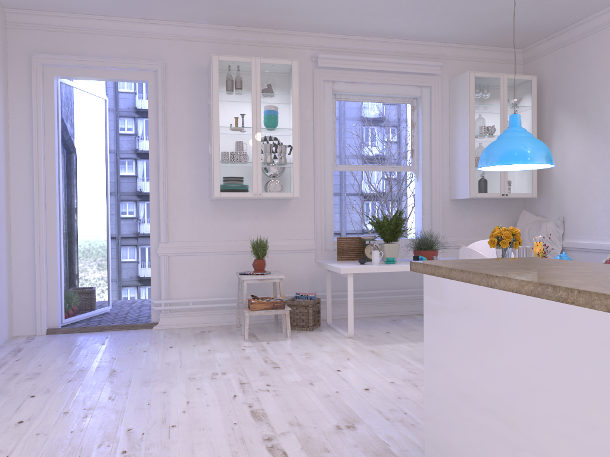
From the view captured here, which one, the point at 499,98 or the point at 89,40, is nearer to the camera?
the point at 89,40

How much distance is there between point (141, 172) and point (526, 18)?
576 cm

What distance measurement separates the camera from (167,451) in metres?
2.36

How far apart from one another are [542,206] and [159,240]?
13.4ft

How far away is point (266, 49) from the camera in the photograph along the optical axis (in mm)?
5317

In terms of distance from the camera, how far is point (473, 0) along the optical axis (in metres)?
4.62

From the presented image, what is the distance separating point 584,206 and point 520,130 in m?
1.75

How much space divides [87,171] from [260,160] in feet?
6.48

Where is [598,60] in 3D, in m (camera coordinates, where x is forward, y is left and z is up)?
(4.99, -2.77, 1.59)

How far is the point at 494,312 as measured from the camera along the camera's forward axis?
1.74 meters

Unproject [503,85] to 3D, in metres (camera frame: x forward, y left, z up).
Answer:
(5.54, -2.08, 1.50)

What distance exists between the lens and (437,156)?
228 inches

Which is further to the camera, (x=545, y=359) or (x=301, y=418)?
(x=301, y=418)

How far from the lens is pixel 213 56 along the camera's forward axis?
4800 millimetres

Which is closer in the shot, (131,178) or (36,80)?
(36,80)

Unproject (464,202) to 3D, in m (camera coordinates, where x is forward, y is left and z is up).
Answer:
(5.89, -1.78, 0.30)

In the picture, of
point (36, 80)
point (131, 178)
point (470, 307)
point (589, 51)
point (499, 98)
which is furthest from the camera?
point (131, 178)

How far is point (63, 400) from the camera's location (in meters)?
3.06

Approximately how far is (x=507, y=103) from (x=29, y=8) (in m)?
4.70

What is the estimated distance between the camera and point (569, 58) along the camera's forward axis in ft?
17.5

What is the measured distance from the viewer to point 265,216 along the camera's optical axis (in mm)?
5339

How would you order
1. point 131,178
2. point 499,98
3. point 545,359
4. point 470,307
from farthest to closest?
point 131,178 → point 499,98 → point 470,307 → point 545,359

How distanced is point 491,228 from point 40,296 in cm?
470
